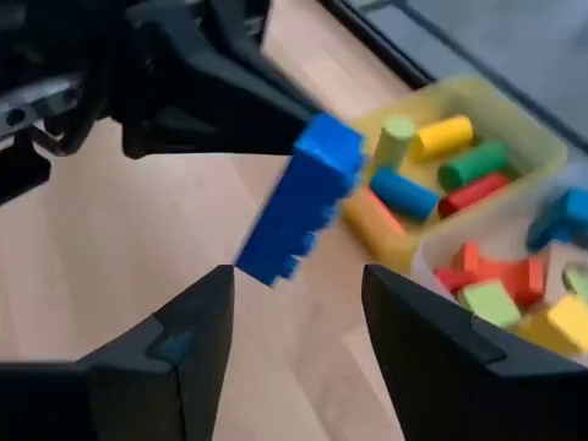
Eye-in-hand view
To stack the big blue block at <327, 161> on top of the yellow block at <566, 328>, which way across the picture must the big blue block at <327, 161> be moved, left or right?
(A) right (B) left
(A) right
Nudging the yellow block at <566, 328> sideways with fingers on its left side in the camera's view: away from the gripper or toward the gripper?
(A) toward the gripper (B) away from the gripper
(B) away from the gripper
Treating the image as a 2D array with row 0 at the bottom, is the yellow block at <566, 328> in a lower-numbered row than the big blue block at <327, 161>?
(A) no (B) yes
(B) yes
